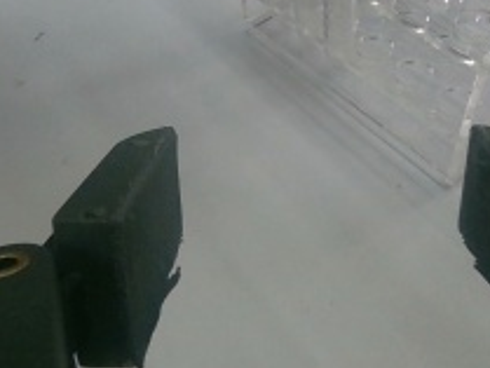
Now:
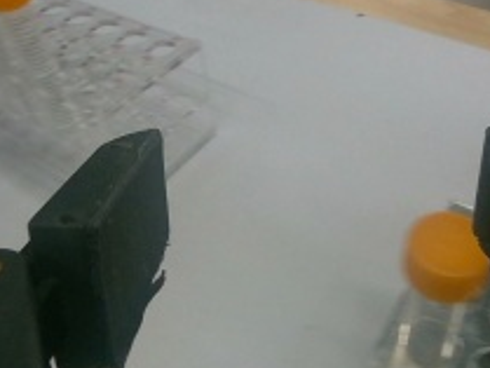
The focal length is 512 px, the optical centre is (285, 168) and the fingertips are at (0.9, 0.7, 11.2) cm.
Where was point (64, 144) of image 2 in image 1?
[354, 74]
